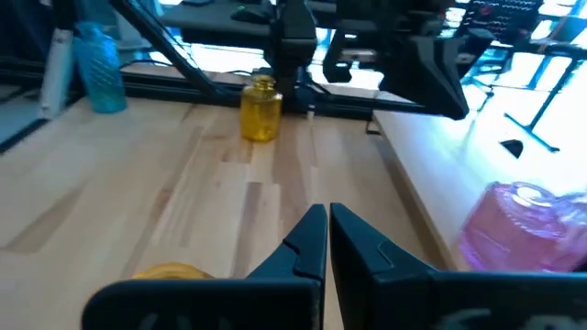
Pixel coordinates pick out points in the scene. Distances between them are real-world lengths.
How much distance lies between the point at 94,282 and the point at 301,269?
0.282 m

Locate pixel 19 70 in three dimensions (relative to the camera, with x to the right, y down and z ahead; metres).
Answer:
(-0.516, -0.175, 0.545)

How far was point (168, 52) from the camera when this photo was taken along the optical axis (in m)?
0.515

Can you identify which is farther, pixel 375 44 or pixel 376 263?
pixel 375 44

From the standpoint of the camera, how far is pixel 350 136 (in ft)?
1.783

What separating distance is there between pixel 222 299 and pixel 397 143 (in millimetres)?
448

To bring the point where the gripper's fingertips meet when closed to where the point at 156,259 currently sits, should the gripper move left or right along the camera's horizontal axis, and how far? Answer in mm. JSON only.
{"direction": "left", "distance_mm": 149}

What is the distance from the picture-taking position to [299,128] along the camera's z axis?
1.778 feet

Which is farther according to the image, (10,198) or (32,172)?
(32,172)

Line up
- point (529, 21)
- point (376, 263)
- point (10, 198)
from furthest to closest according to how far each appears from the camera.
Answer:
point (529, 21)
point (10, 198)
point (376, 263)

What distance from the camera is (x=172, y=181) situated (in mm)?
382

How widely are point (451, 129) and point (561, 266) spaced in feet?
0.977

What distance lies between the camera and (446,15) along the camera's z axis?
11.23 inches

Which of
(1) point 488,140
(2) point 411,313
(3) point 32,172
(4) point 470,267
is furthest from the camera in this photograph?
(1) point 488,140

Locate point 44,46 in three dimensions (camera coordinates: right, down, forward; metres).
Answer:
(-0.495, -0.231, 0.572)

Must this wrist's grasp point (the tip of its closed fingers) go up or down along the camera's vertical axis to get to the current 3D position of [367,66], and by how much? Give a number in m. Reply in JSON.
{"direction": "up", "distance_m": 0.107}

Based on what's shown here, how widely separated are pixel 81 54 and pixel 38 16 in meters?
0.219

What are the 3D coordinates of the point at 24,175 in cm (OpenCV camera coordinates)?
(-33.1, 1.3, 35.5)

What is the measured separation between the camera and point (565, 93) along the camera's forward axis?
310.6 centimetres

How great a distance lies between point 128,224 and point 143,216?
0.016m

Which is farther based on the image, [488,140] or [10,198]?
[488,140]

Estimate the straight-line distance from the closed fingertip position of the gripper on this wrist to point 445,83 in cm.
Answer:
20.9

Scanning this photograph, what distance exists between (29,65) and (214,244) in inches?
21.73

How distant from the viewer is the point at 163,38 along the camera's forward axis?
513 mm

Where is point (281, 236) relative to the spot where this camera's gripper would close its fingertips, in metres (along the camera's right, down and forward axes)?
(-0.031, 0.062, 0.223)

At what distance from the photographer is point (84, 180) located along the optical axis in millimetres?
362

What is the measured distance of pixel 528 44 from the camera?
2063 mm
